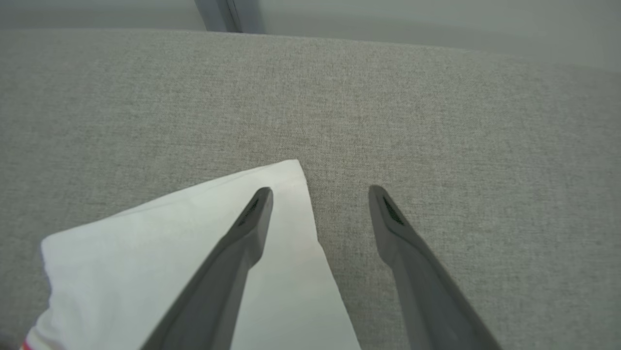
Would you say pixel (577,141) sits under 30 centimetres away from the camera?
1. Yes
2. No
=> 1
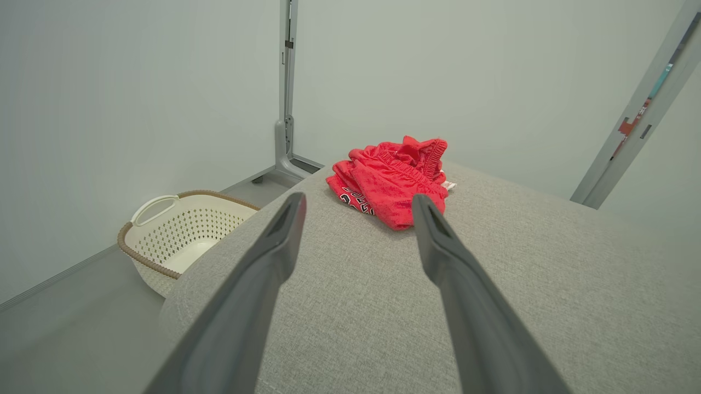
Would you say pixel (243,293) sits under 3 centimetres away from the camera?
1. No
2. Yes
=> 1
